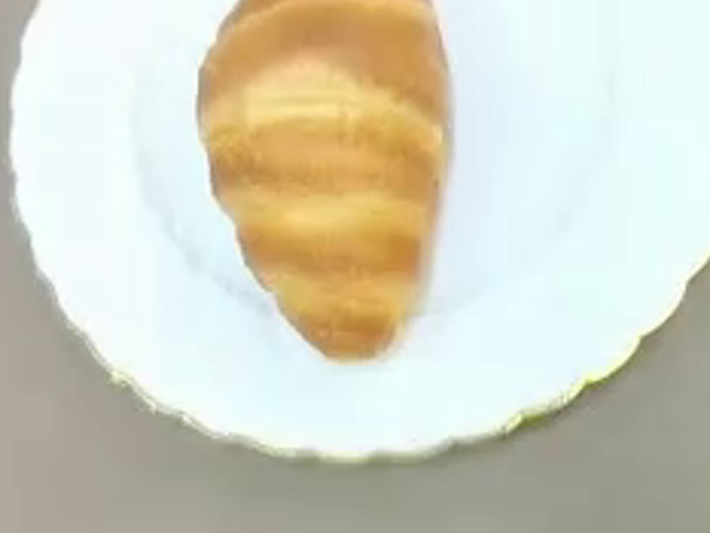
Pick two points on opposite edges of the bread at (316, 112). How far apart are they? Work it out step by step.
Actual span ~ 6.6 cm
Endpoints: (199, 112), (446, 112)
Span in the image = 446 - 199 = 247 px
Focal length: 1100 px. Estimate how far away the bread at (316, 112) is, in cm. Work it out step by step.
Distance from the camera = focal length * actual span / span in the image = 1100 * 6.6 / 247 = 29.4 cm
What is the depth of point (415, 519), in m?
0.297
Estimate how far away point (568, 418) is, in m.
0.298
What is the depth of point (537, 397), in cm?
28.6
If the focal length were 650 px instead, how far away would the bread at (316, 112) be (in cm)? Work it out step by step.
Distance from the camera = focal length * actual span / span in the image = 650 * 6.6 / 247 = 17.4 cm
